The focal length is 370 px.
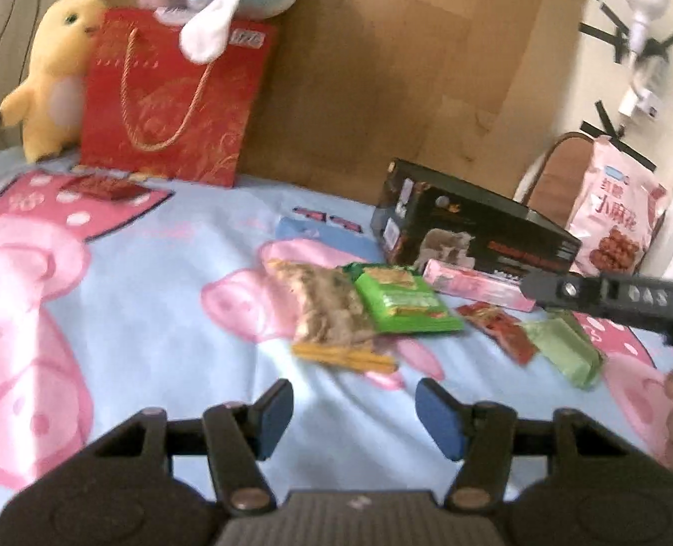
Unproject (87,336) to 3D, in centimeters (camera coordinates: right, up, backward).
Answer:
(-13.2, -3.1, -16.2)

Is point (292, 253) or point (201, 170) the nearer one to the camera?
point (292, 253)

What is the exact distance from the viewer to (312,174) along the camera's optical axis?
0.52 meters

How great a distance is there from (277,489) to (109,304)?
14.0 cm

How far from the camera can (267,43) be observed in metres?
0.33

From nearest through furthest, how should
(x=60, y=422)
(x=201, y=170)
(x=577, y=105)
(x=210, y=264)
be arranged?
(x=60, y=422) < (x=210, y=264) < (x=201, y=170) < (x=577, y=105)

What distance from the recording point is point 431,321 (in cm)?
24.6

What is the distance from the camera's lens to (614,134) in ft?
1.59

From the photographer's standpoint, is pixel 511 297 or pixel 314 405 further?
pixel 511 297

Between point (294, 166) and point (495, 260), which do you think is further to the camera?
point (294, 166)

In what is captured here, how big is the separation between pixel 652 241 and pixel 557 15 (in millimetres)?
520

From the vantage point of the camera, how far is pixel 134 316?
187 mm

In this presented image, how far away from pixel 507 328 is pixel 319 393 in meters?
0.17

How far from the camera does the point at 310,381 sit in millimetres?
184

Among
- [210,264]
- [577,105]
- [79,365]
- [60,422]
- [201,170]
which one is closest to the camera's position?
[60,422]

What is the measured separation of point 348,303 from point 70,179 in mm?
324

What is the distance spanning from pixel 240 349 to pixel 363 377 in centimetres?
6.9

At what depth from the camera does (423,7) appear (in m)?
0.40

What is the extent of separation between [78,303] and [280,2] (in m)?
0.36

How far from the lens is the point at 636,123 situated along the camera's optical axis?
1.565ft

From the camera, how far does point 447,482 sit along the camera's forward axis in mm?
150

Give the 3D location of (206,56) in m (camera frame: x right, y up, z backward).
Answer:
(-0.127, 0.209, -0.298)

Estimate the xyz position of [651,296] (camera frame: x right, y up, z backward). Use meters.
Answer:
(0.157, -0.009, -0.137)
